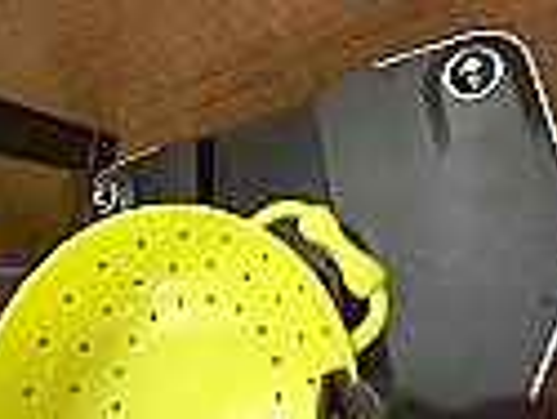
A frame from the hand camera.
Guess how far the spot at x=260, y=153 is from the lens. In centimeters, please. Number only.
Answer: 58.8
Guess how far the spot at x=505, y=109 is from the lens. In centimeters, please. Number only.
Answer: 39.0
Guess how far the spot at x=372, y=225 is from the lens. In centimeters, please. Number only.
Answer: 42.8
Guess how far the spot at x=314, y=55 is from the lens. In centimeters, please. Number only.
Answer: 77.1
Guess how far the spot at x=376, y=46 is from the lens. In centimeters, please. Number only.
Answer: 68.9
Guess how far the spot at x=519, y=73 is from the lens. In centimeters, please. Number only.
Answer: 39.1
